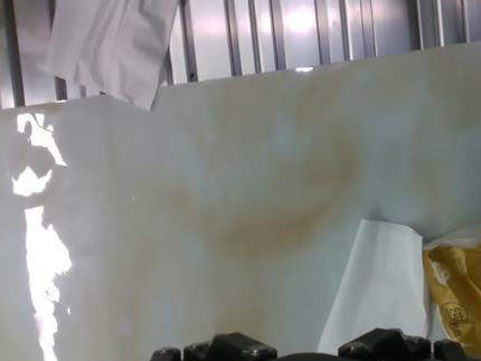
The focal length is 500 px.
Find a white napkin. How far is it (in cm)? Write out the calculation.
Pixel: (110, 32)
Edge pixels: (52, 30), (164, 55)
Size in the image = √((164 - 52)² + (55 - 30)²) = 115 px
Actual size ≈ 10.0 cm
Depth = focal length × actual size / size in the image = 500 × 10.0 / 115 = 43.5 cm
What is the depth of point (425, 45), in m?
0.44
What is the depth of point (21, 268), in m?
0.46
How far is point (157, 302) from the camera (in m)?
0.45
